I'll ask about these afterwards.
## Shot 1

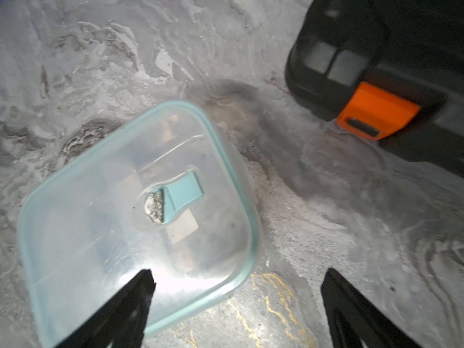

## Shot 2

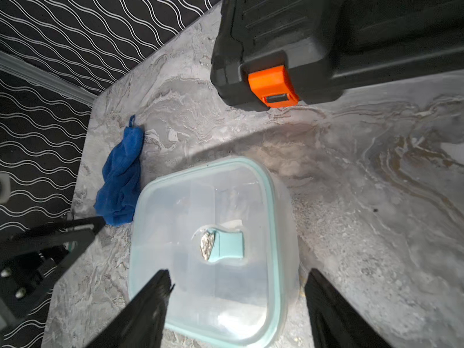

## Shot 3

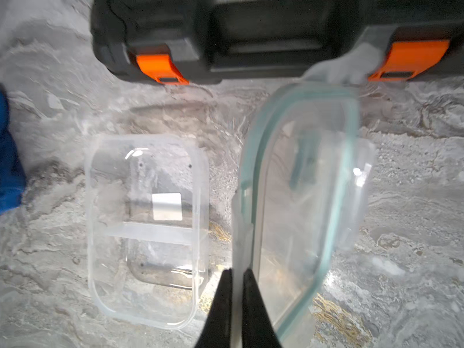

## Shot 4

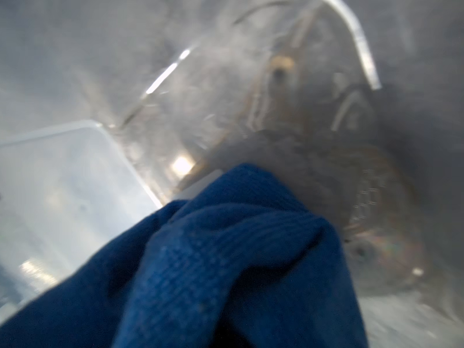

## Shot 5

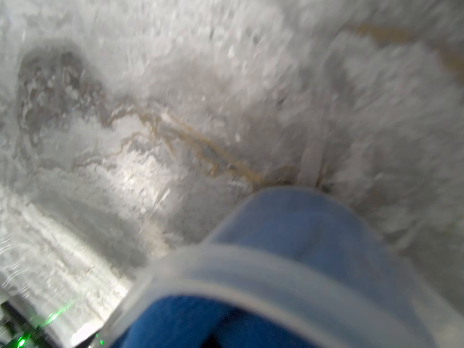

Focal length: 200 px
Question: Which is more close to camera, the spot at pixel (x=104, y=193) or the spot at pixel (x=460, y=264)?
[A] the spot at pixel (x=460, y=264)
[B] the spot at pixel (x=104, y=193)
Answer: A

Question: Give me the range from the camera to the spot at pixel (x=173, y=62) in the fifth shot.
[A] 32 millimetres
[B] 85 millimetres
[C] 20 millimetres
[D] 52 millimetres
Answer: B

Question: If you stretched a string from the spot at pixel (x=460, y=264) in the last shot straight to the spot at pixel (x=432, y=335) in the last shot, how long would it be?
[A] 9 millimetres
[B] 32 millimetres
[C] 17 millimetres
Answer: B

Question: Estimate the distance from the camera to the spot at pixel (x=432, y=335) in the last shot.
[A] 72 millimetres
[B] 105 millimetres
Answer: A

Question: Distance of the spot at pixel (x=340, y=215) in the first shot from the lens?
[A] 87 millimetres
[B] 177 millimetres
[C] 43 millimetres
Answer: B

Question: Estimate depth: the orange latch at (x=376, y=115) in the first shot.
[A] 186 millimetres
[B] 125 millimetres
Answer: B

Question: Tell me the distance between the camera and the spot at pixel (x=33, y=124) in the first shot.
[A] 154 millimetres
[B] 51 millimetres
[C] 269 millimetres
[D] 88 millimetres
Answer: C

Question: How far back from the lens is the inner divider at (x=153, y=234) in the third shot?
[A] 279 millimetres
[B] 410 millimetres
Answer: A

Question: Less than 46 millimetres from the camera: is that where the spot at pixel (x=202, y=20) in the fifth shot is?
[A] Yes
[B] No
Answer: B

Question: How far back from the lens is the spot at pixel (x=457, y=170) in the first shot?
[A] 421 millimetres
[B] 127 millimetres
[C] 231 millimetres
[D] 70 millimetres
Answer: B

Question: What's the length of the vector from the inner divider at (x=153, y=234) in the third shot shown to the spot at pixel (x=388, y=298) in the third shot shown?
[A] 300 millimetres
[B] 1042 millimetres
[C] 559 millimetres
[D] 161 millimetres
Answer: A

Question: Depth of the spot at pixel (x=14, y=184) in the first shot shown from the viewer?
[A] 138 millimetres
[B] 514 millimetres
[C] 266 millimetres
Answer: C

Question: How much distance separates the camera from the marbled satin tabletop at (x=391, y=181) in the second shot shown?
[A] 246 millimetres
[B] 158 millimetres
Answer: B

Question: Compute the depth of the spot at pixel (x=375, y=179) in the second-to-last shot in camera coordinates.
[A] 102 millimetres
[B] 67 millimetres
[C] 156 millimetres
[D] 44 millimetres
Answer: B

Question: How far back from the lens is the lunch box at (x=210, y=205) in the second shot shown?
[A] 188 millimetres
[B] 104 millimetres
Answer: A

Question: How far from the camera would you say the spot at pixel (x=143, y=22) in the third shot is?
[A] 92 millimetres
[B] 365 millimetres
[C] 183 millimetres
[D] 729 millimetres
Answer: C

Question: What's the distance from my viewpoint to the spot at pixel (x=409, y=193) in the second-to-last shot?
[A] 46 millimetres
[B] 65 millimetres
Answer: B

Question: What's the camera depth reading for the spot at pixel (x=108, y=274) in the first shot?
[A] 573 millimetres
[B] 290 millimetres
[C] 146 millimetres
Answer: C

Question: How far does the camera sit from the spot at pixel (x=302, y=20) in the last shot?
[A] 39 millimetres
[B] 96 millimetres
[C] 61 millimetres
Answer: C

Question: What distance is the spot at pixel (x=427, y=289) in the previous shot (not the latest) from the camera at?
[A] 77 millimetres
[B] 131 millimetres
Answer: A

